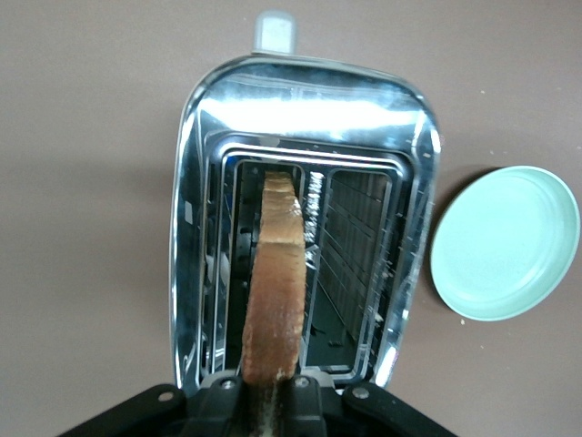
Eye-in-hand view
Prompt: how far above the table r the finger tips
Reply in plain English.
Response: The drop is 23.0 centimetres.

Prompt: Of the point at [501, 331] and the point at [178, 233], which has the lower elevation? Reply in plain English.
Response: It's the point at [501, 331].

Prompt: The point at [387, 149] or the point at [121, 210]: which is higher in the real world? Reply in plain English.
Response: It's the point at [387, 149].

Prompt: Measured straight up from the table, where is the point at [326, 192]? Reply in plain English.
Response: It's 18.0 centimetres up.

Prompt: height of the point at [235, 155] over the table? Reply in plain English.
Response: It's 18.1 centimetres up.

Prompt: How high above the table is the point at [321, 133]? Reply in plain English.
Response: Its height is 18.4 centimetres.

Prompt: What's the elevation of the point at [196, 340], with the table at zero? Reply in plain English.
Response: Its height is 18.1 centimetres.

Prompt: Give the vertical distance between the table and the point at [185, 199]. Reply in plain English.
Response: Its height is 17.9 centimetres.

